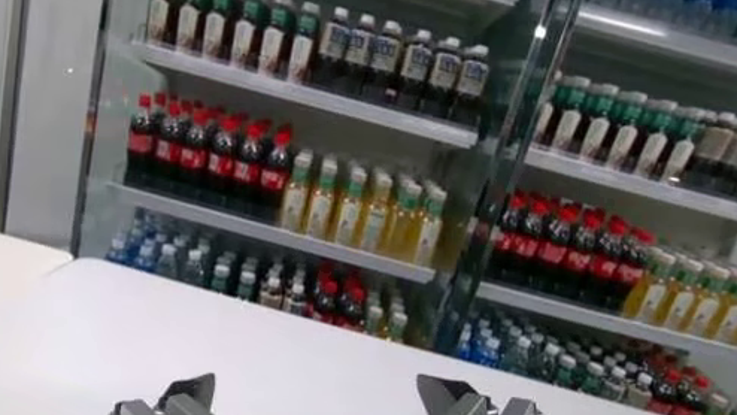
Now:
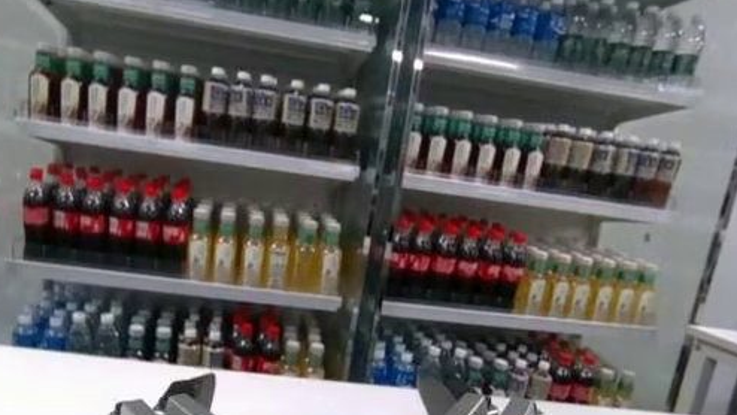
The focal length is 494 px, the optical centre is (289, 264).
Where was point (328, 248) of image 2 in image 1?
[429, 217]
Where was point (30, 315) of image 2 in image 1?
[123, 241]
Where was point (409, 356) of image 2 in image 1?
[496, 342]
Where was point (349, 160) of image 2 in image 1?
[468, 125]
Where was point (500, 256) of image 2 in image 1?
[618, 252]
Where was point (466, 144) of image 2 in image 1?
[603, 122]
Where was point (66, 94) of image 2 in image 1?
[183, 21]
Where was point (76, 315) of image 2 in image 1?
[166, 247]
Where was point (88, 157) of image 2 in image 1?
[195, 90]
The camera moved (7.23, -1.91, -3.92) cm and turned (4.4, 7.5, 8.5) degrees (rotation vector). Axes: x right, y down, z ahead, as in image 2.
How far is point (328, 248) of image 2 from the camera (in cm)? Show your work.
In image 1: (429, 217)
Lens distortion: small
Without the rotation = (429, 217) rotated by (-4.4, -7.5, -8.5) degrees = (356, 241)
Parallax in x = 356 − 328 = 28 px
Pixels from centre = 356 − 289 = 67 px
Depth = (focal length × move right − pixels from centre × move ahead) / parallax = (494 × 7.23 − 67 × (-3.92)) / 28 = (3571.62 − (-262.64)) / 28 = 3834.26 / 28 = 136.9 cm
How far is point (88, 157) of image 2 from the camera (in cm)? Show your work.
In image 1: (195, 90)
Lens distortion: small
Without the rotation = (195, 90) rotated by (-4.4, -7.5, -8.5) degrees = (106, 147)
Parallax in x = 106 − 88 = 18 px
Pixels from centre = 106 − 289 = -183 px
Depth = (focal length × move right − pixels from centre × move ahead) / parallax = (494 × 7.23 − (-183) × (-3.92)) / 18 = (3571.62 − 717.36) / 18 = 2854.26 / 18 = 158.6 cm
